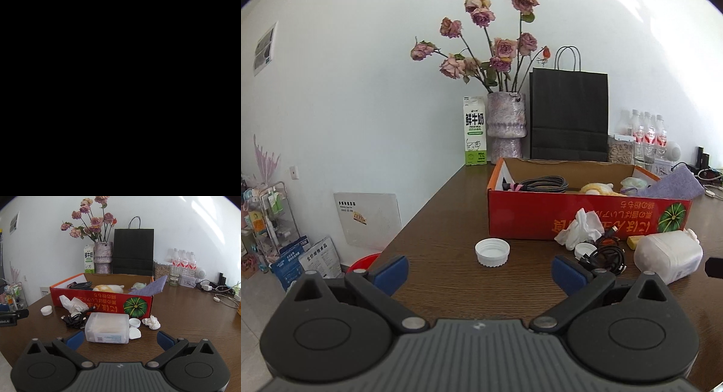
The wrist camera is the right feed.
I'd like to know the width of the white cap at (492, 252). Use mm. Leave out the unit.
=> 40
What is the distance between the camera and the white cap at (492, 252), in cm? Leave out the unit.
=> 26.4
